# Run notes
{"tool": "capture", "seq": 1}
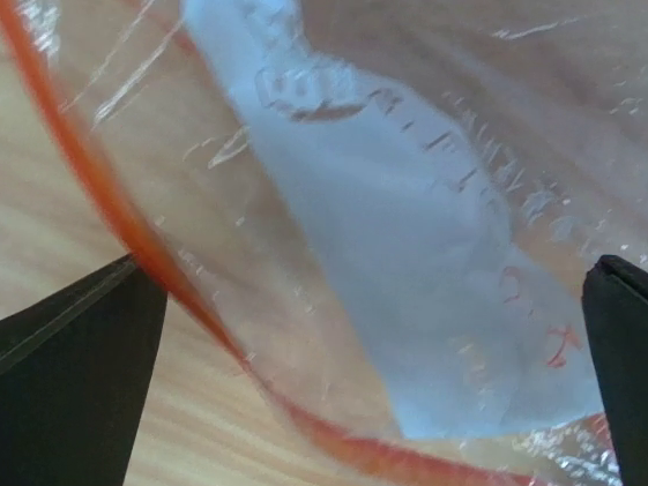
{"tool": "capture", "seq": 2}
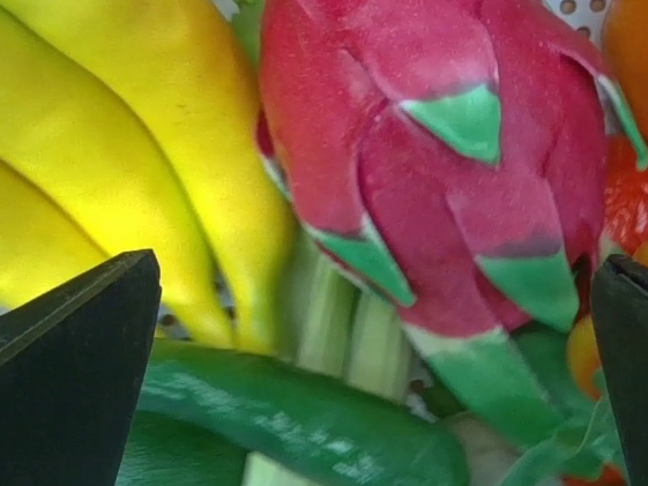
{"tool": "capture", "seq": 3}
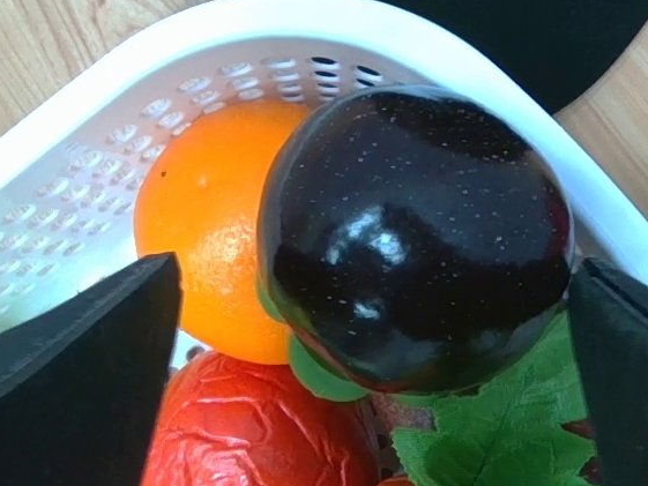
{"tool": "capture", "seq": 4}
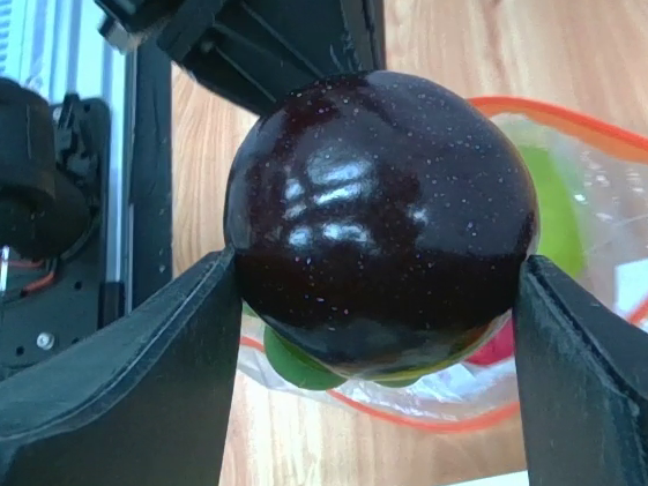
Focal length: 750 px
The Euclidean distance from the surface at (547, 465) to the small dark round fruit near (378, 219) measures 1.8 in.
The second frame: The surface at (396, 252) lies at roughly 7.4 in from the camera.
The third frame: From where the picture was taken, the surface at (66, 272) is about 10.0 in away.
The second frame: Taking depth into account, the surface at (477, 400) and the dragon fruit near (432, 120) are 3.5 in apart.
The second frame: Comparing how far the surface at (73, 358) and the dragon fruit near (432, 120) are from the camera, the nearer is the surface at (73, 358).
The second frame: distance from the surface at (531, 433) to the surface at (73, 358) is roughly 5.6 in
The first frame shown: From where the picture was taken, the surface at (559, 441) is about 9.2 in away.
